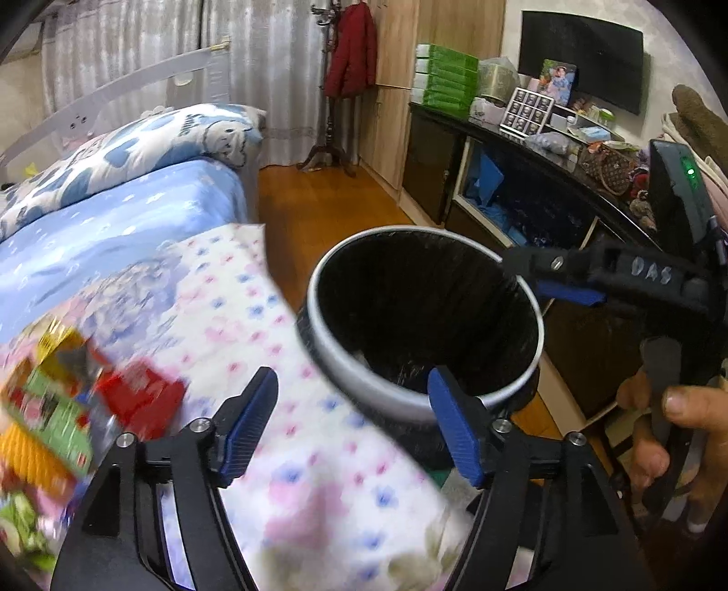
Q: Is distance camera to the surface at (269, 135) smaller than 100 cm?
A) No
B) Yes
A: A) No
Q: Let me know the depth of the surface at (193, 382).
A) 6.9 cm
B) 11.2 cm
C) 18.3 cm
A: C) 18.3 cm
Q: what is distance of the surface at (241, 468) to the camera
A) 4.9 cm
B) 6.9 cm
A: B) 6.9 cm
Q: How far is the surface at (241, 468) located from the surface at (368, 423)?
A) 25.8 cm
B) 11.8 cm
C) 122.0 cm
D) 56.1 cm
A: B) 11.8 cm
